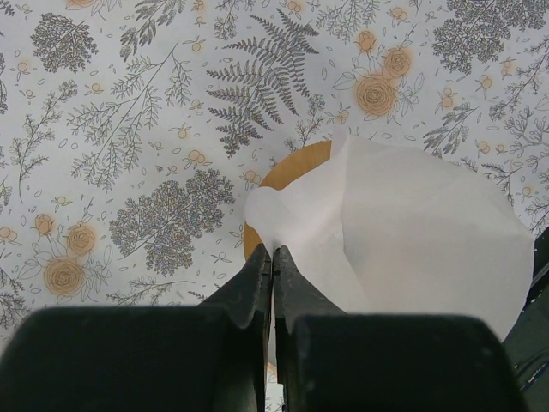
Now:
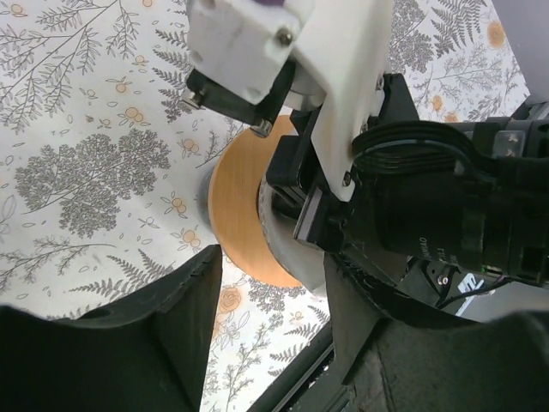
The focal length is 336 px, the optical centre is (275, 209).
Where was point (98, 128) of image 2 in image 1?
[167, 175]
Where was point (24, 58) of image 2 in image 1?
[105, 127]
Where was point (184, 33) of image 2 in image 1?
[232, 66]
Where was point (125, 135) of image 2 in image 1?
[191, 177]
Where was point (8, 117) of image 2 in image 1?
[99, 179]
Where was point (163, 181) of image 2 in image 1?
[230, 216]
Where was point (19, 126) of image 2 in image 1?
[107, 185]
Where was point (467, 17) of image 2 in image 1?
out of view
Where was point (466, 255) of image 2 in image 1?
moved
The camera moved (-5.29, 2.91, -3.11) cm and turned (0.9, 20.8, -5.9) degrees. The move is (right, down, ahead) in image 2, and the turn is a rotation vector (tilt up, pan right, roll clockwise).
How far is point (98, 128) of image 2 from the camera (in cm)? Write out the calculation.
In image 1: (167, 175)
Lens distortion: small
Corrected for the turn = (167, 175) rotated by (-0.9, -20.8, 5.9) degrees = (12, 153)
Disparity in x = 12 - 98 = -86 px
Pixels from centre = 12 - 275 = -263 px
Depth = (focal length * move right - pixels from centre * move ahead) / disparity = (336 * (-5.29) - (-263) * (-3.11)) / (-86) = (-1777.44 - 817.93) / (-86) = -2595.37 / (-86) = 30.2 cm
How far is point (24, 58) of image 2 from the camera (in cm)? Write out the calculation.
In image 1: (105, 127)
Lens distortion: small
Corrected for the turn = (105, 127) rotated by (-0.9, -20.8, 5.9) degrees = (-78, 78)
Disparity in x = -78 - 24 = -102 px
Pixels from centre = -78 - 275 = -353 px
Depth = (focal length * move right - pixels from centre * move ahead) / disparity = (336 * (-5.29) - (-353) * (-3.11)) / (-102) = (-1777.44 - 1097.83) / (-102) = -2875.27 / (-102) = 28.2 cm
